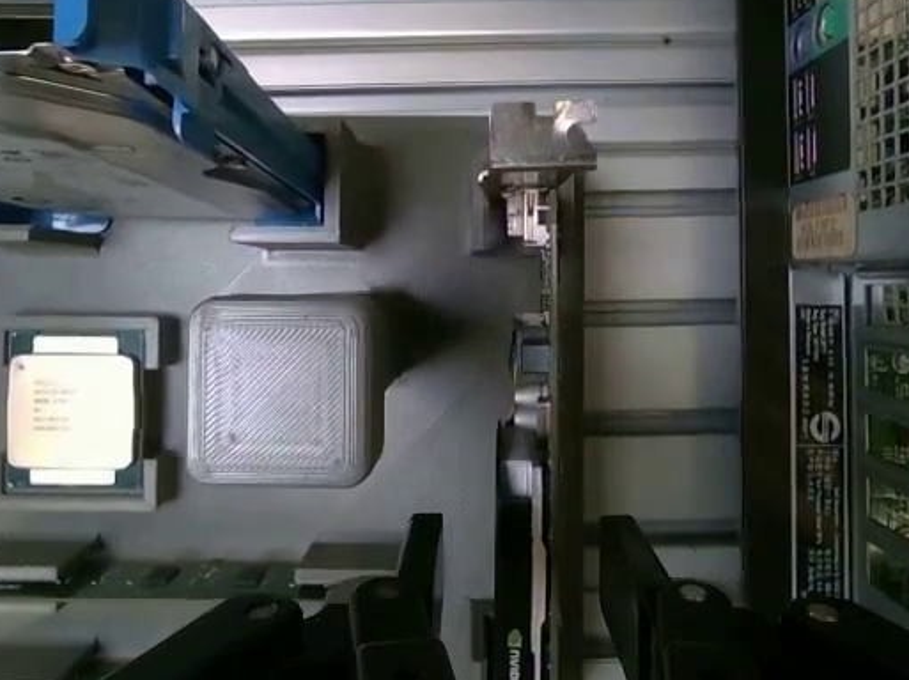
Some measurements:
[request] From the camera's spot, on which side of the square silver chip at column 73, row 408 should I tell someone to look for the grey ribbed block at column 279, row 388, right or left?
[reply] Right
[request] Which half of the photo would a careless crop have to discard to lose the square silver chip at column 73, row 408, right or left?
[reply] Left
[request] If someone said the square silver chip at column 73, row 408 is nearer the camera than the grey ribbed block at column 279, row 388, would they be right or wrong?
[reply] Wrong
